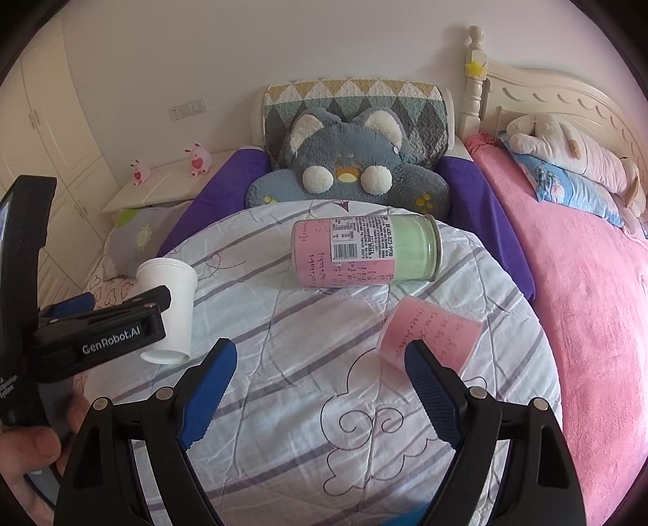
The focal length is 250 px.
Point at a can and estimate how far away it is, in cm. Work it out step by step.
Pixel: (356, 251)
Opposite edges: (365, 216), (369, 284)
Apparent span = √((369 - 365)² + (284 - 216)²) = 68 px
Physical span ≈ 6.2 cm
Depth = focal length × physical span / apparent span = 250 × 6.2 / 68 = 22.8 cm
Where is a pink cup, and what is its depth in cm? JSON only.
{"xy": [450, 336], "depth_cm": 15.2}
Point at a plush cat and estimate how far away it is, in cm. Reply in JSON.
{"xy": [359, 159], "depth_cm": 69.1}
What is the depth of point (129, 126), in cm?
100.4
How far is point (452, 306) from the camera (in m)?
0.223
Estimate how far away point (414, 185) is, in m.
0.659
